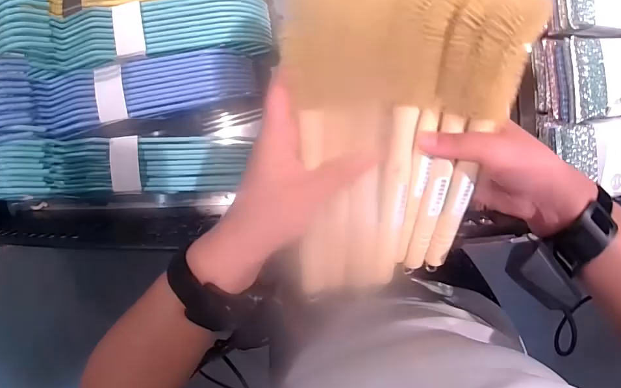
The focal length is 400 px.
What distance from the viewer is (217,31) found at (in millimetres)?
390

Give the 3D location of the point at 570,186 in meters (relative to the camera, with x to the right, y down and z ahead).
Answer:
(0.194, 0.001, 0.255)

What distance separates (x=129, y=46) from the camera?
0.359 metres

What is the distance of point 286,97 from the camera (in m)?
0.264

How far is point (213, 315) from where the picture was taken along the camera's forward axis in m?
0.269

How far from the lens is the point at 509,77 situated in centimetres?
24.4

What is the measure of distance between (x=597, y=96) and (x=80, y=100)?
0.545m

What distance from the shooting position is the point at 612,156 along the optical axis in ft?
1.126

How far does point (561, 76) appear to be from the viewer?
0.369 metres

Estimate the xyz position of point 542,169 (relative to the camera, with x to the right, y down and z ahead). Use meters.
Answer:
(0.172, -0.013, 0.261)

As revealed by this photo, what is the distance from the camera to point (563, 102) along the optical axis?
0.376m

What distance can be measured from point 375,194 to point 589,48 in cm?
28.8

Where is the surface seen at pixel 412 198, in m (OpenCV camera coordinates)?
(0.080, 0.005, 0.307)

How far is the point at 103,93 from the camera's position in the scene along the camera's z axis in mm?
360
